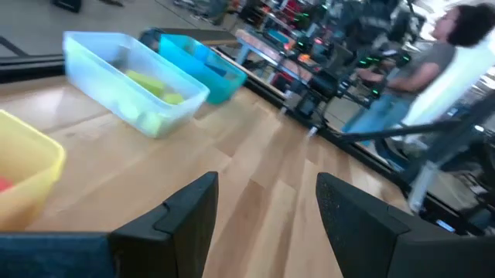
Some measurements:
1. Whether the yellow bin near (32, 154) is to the gripper's right.
no
2. Along the gripper's forward direction, how far do the fingertips have left to the yellow bin near (32, 154) in cm? Reply in plain English.
I'd say 9.0 cm.
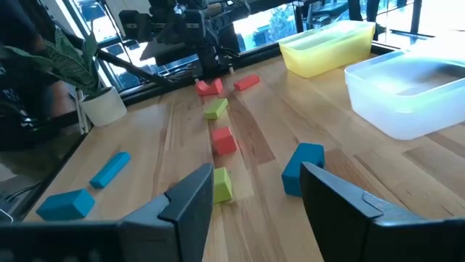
3. Whether the blue block near (68, 206) is to the gripper's right.
no
4. Along the gripper's forward direction, how far do the fingertips have left to the red-orange cube near (223, 138) in cm? Reply in plain English.
I'd say 23.9 cm.
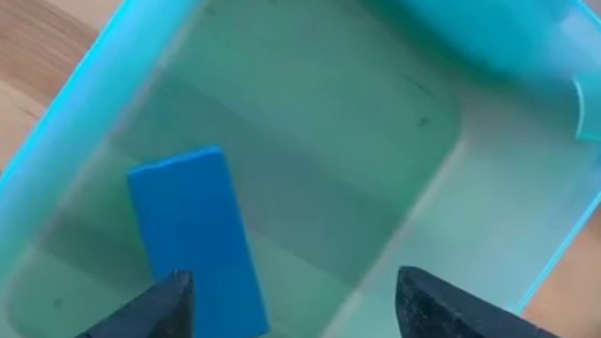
5. Whether the teal bin near (413, 89) is to the gripper's right.
yes
6. Along the gripper's forward direction, how far do the fingertips have left to the blue block near (181, 192) in cm? Reply in plain English.
I'd say 4.3 cm.
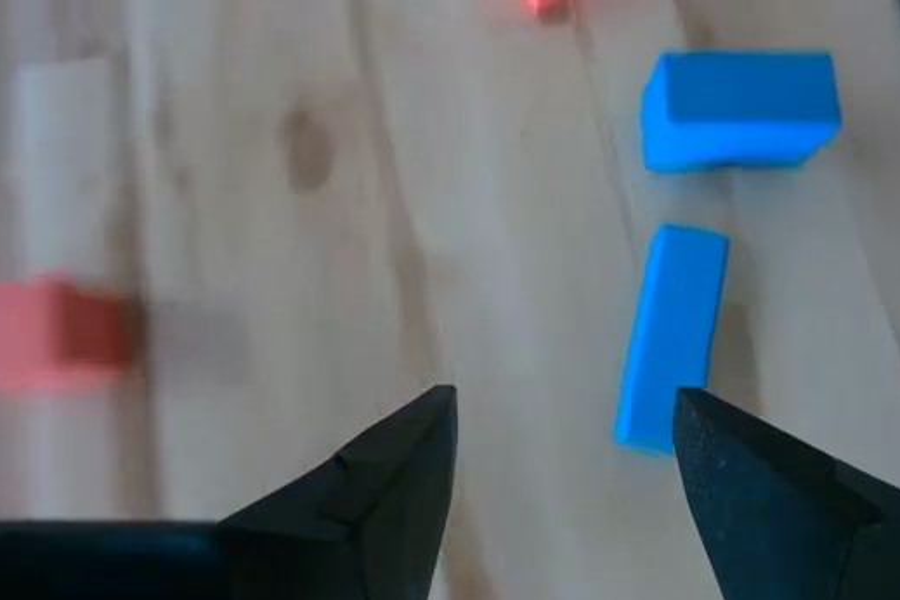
7. Whether the red-orange block near (47, 344) is to the gripper's right.
no
8. Along the gripper's forward direction, how far do the fingertips have left to the red-orange block near (47, 344) in cm? Reply in plain English.
I'd say 6.0 cm.
